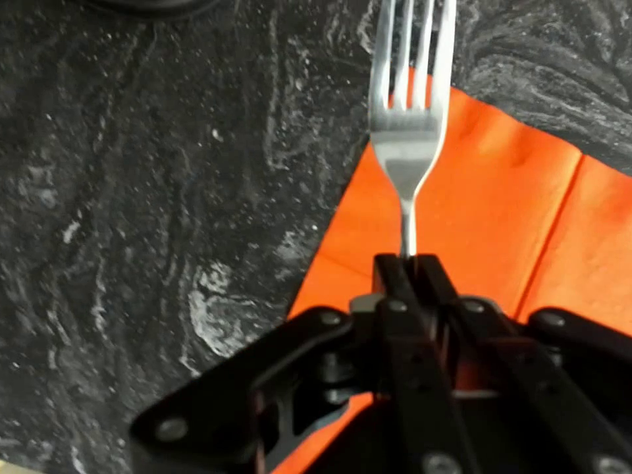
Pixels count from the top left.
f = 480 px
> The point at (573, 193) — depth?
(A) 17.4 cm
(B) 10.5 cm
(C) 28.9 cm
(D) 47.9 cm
C
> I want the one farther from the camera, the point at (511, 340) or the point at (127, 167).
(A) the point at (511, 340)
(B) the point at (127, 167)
B
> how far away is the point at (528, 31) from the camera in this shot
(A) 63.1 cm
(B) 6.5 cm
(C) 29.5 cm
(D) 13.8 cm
C
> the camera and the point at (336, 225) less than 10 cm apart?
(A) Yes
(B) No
B
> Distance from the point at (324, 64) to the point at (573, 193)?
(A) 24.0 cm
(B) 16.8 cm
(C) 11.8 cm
B
